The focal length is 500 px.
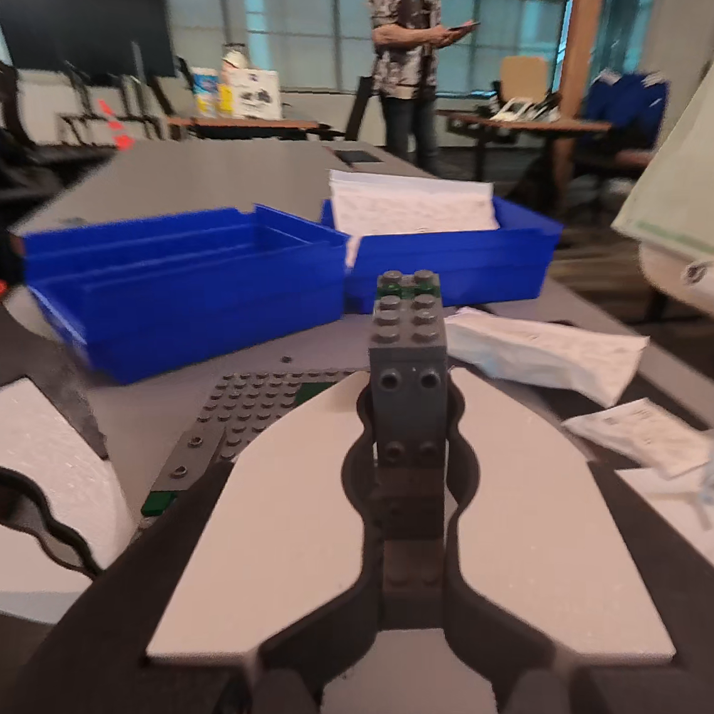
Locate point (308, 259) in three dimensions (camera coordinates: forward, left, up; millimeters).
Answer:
(575, 49, 100)

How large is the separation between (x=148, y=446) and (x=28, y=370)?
0.233 metres

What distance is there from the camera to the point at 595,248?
3.575m

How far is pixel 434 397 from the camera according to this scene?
109 mm

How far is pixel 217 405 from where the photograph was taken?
0.228 m

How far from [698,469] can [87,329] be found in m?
0.520

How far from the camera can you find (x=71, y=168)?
1.583m

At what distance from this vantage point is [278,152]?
1.676 metres

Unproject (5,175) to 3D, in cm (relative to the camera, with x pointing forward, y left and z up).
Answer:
(148.8, 90.4, 45.3)

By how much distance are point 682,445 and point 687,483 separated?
0.147ft

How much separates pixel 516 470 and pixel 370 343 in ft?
0.132

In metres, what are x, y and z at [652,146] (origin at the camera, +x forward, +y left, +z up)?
(3.864, -2.290, 1.591)

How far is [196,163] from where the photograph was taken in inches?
56.02

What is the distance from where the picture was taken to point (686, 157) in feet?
1.008

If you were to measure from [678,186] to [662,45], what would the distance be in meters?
6.158

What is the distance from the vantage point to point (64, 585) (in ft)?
0.563

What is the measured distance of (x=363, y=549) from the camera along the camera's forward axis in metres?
0.075
